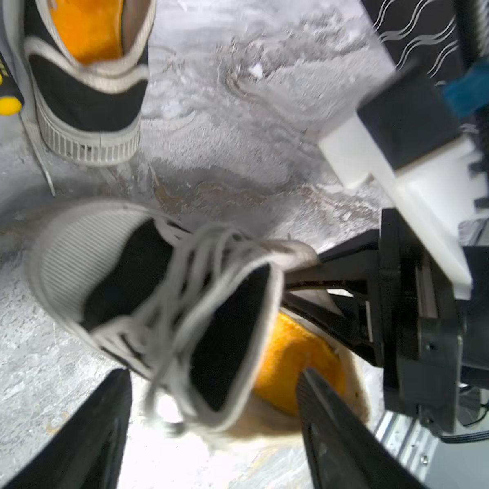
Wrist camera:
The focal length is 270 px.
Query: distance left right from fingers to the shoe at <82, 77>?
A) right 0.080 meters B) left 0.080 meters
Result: B
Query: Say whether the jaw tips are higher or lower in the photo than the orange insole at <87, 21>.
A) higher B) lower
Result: B
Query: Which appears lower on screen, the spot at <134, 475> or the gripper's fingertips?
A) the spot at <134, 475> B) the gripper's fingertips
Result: A
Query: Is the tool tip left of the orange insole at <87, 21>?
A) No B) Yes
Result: A
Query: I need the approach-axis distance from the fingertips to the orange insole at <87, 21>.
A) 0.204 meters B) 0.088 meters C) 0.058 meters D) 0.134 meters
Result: A
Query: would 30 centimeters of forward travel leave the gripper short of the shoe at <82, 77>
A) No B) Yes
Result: A
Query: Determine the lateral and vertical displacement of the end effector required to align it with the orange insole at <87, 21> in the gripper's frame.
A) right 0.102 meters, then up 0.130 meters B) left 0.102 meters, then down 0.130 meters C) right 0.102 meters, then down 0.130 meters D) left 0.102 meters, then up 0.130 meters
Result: D
